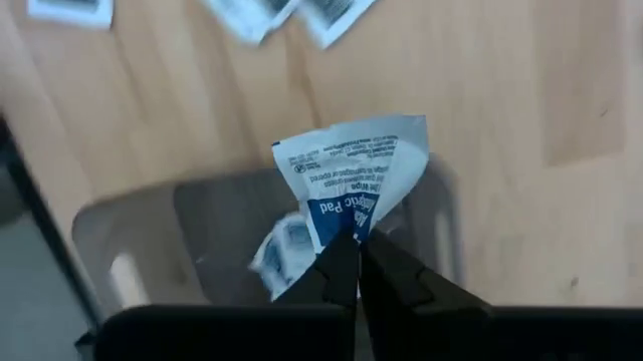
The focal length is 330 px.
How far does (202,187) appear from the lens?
23.6cm

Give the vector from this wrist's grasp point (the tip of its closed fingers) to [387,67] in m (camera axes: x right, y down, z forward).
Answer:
(0.031, -0.091, 0.094)

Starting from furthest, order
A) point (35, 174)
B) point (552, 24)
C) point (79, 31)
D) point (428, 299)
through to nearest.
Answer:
1. point (35, 174)
2. point (79, 31)
3. point (552, 24)
4. point (428, 299)

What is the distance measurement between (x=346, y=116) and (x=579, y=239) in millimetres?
185

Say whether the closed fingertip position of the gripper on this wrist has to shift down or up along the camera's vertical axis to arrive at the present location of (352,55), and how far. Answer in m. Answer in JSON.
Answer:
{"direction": "up", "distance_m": 0.099}

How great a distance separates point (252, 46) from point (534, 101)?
0.595 feet

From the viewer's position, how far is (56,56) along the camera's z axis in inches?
8.53

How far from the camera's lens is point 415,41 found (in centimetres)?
19.8

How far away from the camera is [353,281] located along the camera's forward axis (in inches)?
2.64

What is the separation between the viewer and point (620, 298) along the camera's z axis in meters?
0.236

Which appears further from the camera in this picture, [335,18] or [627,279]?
[627,279]

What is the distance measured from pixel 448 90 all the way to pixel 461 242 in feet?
0.352

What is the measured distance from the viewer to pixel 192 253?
25.2cm

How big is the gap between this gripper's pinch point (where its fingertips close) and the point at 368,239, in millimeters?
18

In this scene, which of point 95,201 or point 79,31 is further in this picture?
point 95,201

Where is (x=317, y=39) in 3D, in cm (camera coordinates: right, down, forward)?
(-0.2, -8.9, 20.1)

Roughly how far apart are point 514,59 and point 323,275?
198 millimetres

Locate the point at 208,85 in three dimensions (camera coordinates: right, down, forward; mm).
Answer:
(-75, -65, 215)

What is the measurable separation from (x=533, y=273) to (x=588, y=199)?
0.063 meters

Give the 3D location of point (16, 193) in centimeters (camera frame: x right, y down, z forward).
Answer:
(-23.6, 0.7, 24.9)

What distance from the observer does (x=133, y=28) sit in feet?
0.683

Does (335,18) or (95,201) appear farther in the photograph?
(95,201)

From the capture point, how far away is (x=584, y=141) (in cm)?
20.7

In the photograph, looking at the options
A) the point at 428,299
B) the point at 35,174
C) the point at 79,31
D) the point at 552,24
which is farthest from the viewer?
the point at 35,174

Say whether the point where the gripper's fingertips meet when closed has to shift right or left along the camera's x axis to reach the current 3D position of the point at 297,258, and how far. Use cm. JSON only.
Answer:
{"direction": "left", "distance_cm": 2.7}

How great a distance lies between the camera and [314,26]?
0.198m

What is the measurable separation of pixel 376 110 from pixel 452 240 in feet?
0.355
